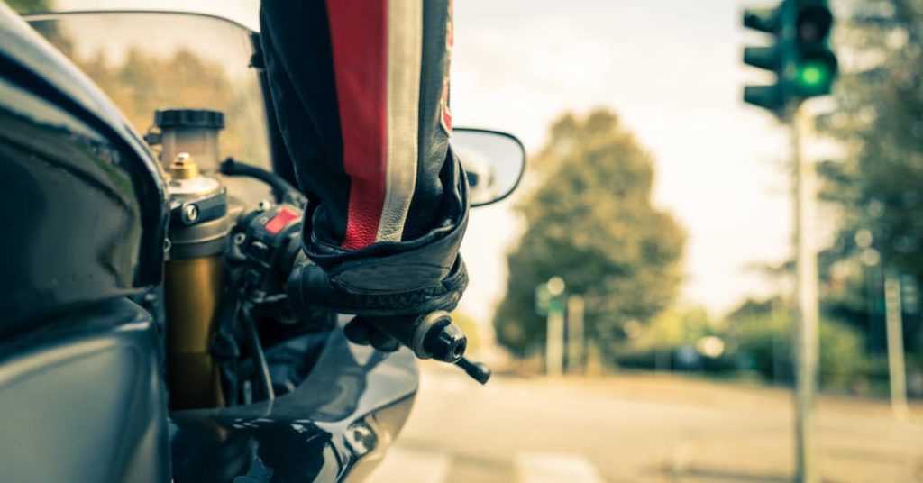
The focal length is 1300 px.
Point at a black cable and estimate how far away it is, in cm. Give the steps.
Position in the image: (258, 355)
Edge pixels: (243, 304), (269, 400)
Apparent size = sqrt((269 - 243)**2 + (400 - 304)**2) = 99 px
Physical size ~ 9.2 cm
Depth = focal length * physical size / apparent size = 1300 * 9.2 / 99 = 120.8 cm
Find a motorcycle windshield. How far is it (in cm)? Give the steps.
Position in the image: (169, 68)
Edge pixels: (27, 16), (265, 113)
Apparent size = sqrt((265 - 27)**2 + (113 - 16)**2) = 257 px
Physical size ~ 27.0 cm
Depth = focal length * physical size / apparent size = 1300 * 27.0 / 257 = 136.6 cm
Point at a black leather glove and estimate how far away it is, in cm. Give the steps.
Position in the image: (387, 273)
Edge pixels: (297, 312), (461, 242)
Apparent size = sqrt((461 - 297)**2 + (312 - 242)**2) = 178 px
Physical size ~ 13.0 cm
Depth = focal length * physical size / apparent size = 1300 * 13.0 / 178 = 94.9 cm
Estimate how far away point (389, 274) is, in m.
0.929
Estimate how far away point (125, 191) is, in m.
0.843
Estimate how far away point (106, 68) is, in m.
1.351
